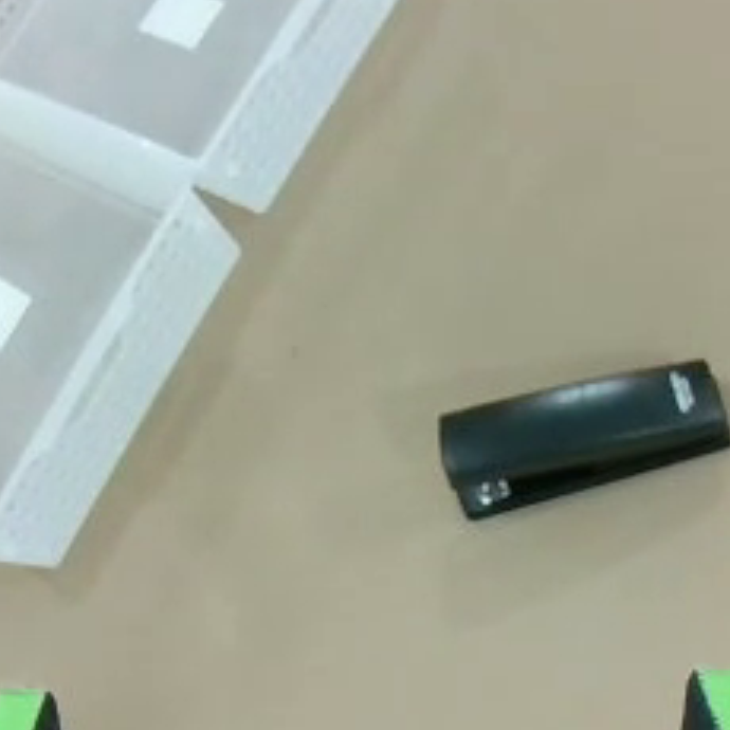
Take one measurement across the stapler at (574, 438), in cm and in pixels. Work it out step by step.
Physical size ≈ 11.4 cm
Opposite edges: (444, 471), (721, 402)
Apparent size = √((721 − 444)² + (471 − 402)²) = 285 px
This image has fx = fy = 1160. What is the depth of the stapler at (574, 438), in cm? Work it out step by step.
Distance = focal length × physical size ÷ apparent size = 1160 × 11.4 ÷ 285 = 46.4 cm
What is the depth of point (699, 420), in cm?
44.2
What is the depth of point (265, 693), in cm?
51.1
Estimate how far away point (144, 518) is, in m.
0.565
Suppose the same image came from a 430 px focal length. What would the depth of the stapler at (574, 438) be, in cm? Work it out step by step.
Distance = focal length × physical size ÷ apparent size = 430 × 11.4 ÷ 285 = 17.2 cm
